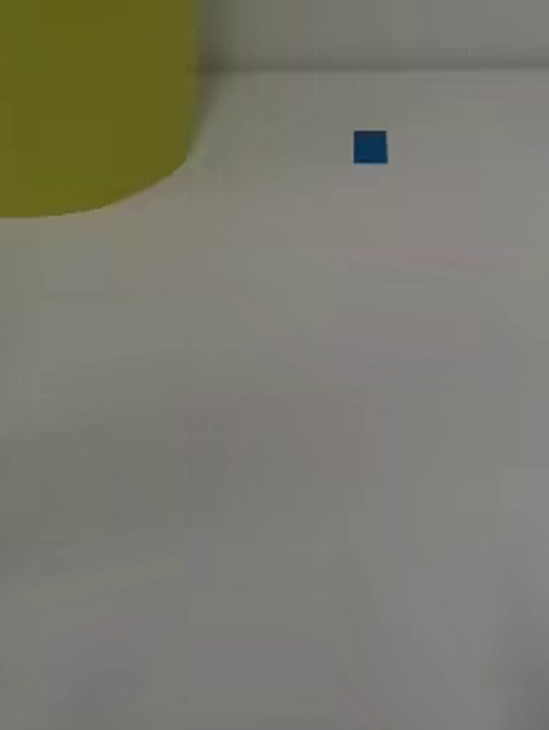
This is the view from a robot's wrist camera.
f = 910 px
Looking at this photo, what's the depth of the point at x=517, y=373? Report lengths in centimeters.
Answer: Seen from the camera, the point at x=517, y=373 lies at a depth of 36.3 cm.
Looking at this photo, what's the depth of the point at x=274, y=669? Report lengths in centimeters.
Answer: Seen from the camera, the point at x=274, y=669 lies at a depth of 27.4 cm.
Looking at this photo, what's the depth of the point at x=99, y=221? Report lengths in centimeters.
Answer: Seen from the camera, the point at x=99, y=221 lies at a depth of 45.5 cm.
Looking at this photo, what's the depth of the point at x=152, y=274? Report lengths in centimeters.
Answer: Seen from the camera, the point at x=152, y=274 lies at a depth of 42.0 cm.
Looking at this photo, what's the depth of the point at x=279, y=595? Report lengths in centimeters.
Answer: Seen from the camera, the point at x=279, y=595 lies at a depth of 29.2 cm.
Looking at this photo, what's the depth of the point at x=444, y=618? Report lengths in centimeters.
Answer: Seen from the camera, the point at x=444, y=618 lies at a depth of 28.4 cm.
